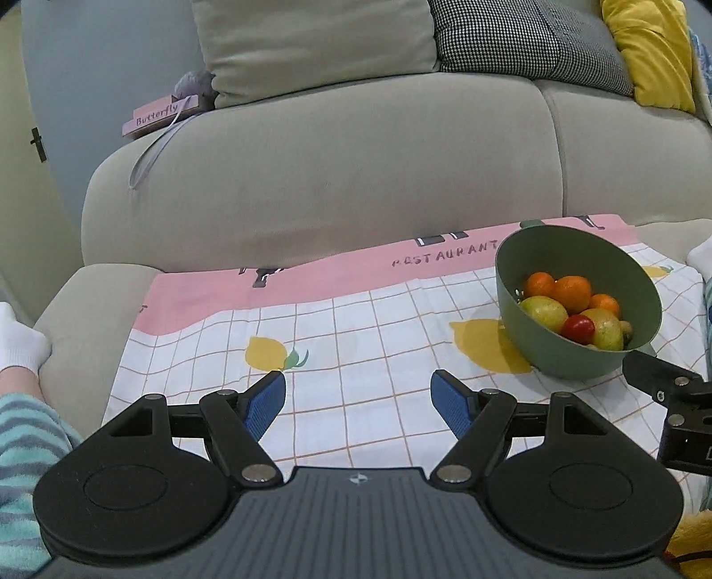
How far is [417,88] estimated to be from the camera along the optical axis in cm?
47.2

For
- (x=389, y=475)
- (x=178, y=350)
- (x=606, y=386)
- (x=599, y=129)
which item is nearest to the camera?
(x=389, y=475)

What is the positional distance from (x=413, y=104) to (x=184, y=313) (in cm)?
49.2

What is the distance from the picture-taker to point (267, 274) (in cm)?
50.2

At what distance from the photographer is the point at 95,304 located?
17.02 inches

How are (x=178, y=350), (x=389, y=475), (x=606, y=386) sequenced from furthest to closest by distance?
1. (x=178, y=350)
2. (x=606, y=386)
3. (x=389, y=475)

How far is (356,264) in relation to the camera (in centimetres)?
48.6

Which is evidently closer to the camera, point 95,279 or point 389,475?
point 389,475

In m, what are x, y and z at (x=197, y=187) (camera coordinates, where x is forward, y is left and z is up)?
(0.493, 0.271, 0.185)

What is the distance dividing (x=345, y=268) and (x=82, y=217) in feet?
1.891

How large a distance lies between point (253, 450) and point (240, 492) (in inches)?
0.53

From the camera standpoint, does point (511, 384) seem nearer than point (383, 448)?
No

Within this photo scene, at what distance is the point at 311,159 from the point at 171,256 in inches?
12.02

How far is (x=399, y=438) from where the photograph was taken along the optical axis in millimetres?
266

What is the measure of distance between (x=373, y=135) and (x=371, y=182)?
7.9cm

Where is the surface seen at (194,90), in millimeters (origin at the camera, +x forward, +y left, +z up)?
(499, 321, 405)

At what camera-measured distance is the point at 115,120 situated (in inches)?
21.29

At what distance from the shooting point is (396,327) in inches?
14.67

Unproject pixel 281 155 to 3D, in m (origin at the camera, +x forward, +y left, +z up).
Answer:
(0.485, 0.123, 0.226)

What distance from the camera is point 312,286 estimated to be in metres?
0.460

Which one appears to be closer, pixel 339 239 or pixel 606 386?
pixel 606 386

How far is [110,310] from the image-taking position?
43.3cm

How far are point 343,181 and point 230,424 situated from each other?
1.549 ft
